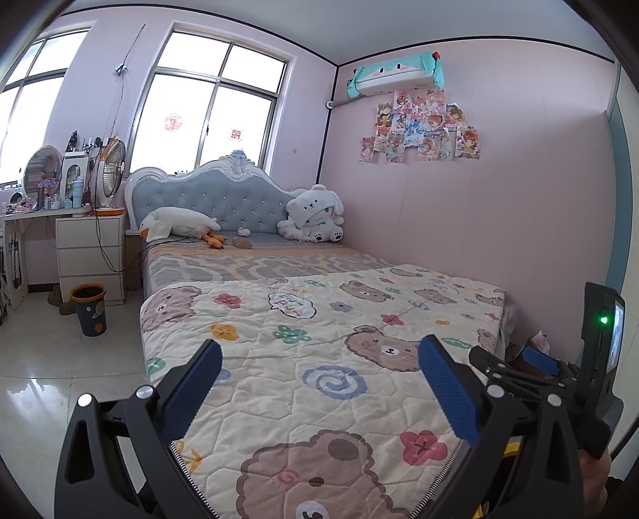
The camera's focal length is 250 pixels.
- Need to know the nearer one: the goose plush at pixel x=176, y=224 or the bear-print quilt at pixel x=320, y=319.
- the bear-print quilt
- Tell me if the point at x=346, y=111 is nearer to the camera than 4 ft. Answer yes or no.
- no
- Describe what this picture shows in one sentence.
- A bedroom with a large bed covered by a cartoon-patterned quilt, plush toys by the tufted headboard, a white nightstand and mirrors near the windows, and gripper jaws in the foreground.
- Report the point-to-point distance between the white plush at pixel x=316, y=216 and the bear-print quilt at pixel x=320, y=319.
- 6.0 ft
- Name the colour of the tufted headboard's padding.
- The padding is light greyish blue.
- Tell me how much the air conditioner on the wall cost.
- Can't tell from the photo.
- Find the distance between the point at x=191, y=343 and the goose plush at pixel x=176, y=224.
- 4.9 ft
